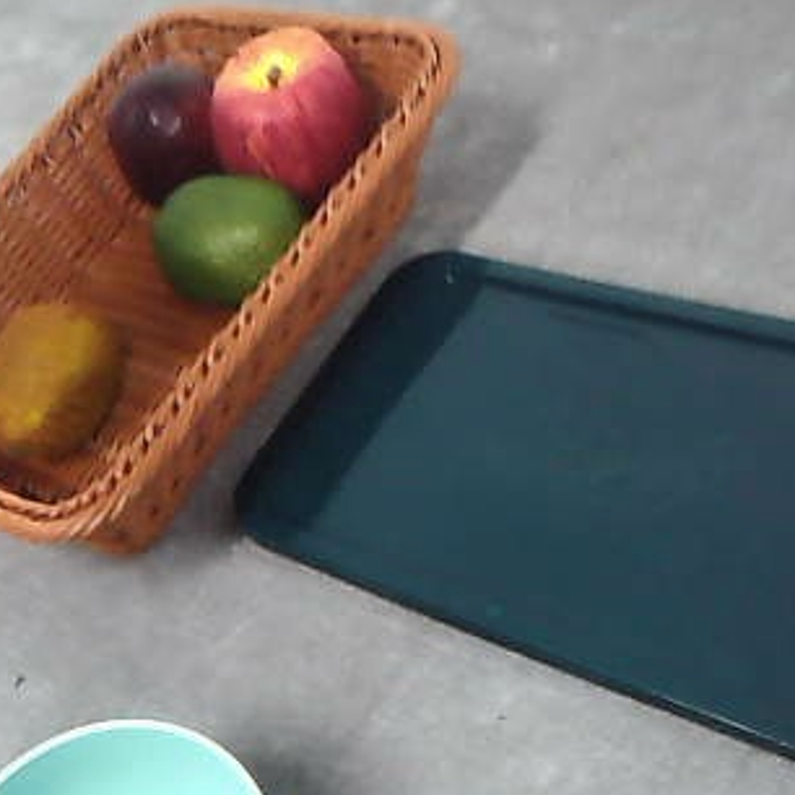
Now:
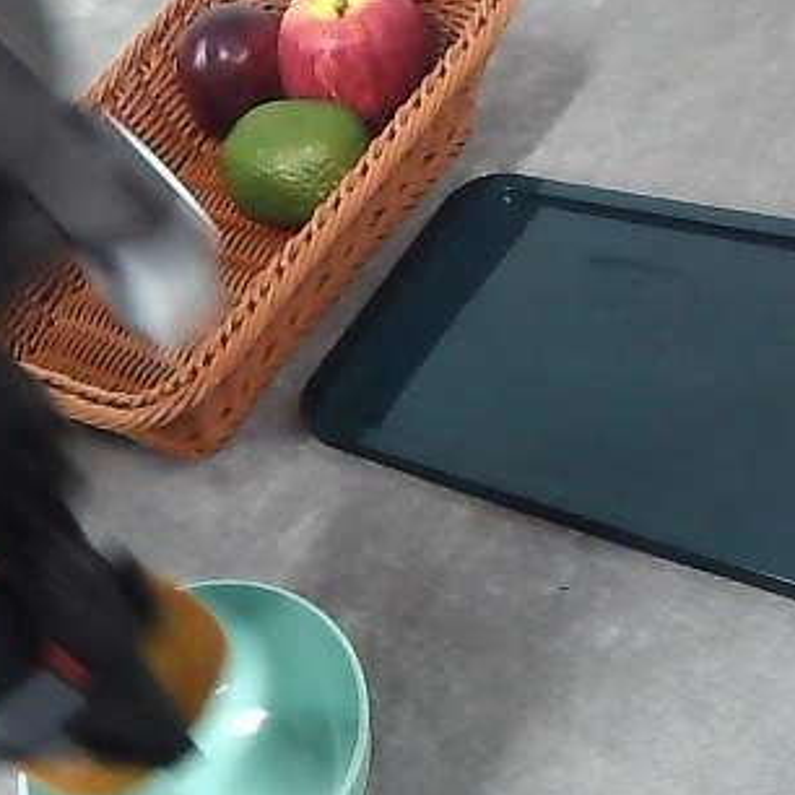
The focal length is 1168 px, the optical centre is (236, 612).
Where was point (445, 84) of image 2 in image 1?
[381, 162]
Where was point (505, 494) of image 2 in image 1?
[441, 611]
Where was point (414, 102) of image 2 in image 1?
[348, 183]
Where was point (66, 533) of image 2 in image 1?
moved
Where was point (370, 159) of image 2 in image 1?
[301, 247]
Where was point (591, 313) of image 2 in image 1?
[534, 409]
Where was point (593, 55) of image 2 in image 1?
[544, 117]
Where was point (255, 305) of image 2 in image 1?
[179, 407]
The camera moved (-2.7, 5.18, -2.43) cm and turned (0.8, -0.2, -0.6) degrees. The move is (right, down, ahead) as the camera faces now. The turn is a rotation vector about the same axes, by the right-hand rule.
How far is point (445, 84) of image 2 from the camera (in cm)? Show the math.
Same point in image 1: (381, 162)
Lens distortion: small
With the camera's turn undone = (381, 162) rotated by (-0.8, 0.2, 0.6) degrees = (389, 182)
Disparity in y = 182 - 84 = 98 px
Pixels from centre = 182 - 612 = -430 px
Depth = (focal length · move down - pixels from centre · move ahead) / disparity = (1168 · 5.18 - (-430) · (-2.43)) / 98 = (6050.24 - 1044.9) / 98 = 5005.34 / 98 = 51.1 cm
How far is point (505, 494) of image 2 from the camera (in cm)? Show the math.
Same point in image 1: (441, 611)
Lens distortion: small
With the camera's turn undone = (441, 611) rotated by (-0.8, 0.2, 0.6) degrees = (445, 629)
Disparity in y = 629 - 494 = 135 px
Pixels from centre = 629 - 612 = 17 px
Depth = (focal length · move down - pixels from centre · move ahead) / disparity = (1168 · 5.18 - 17 · (-2.43)) / 135 = (6050.24 - (-41.31)) / 135 = 6091.55 / 135 = 45.1 cm
